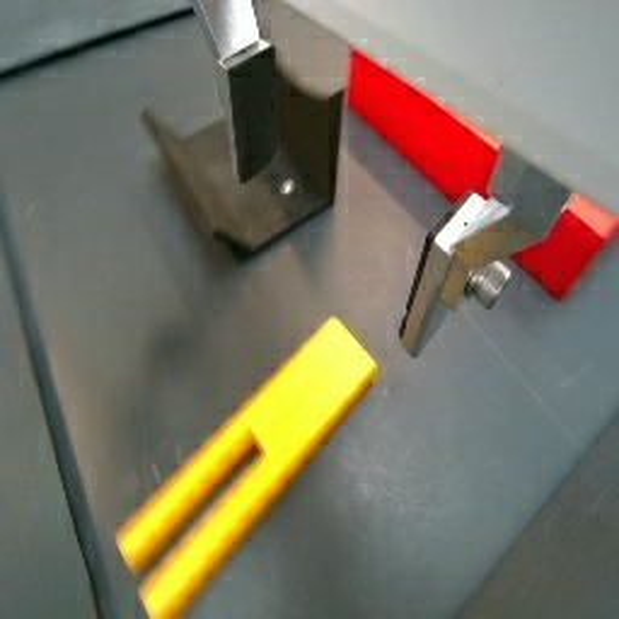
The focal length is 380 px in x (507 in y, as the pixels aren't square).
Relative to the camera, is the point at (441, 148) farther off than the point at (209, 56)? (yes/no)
no

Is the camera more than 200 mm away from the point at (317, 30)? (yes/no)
yes

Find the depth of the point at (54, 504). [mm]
~186 mm

